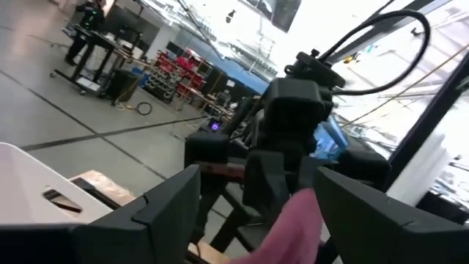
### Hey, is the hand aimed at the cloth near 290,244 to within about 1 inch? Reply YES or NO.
NO

